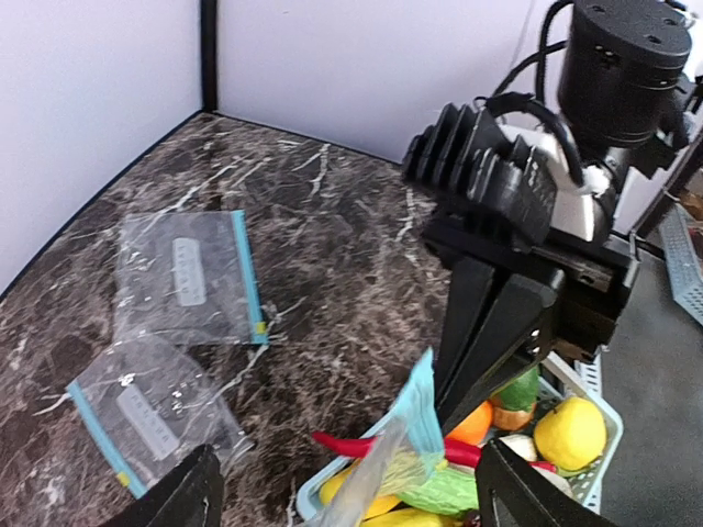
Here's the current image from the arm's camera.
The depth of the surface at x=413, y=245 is 55.8 cm.
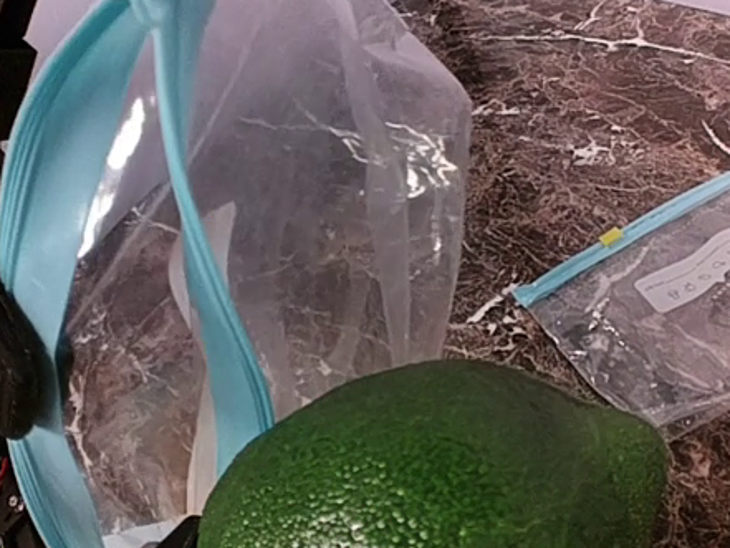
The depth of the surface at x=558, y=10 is 52.9 cm.
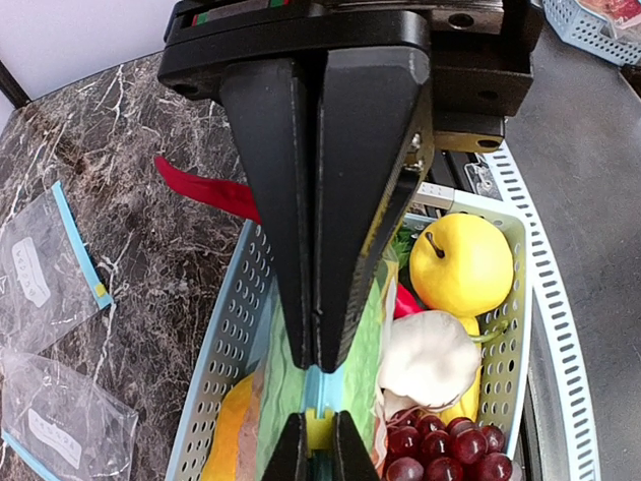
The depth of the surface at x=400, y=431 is 18.1 cm.
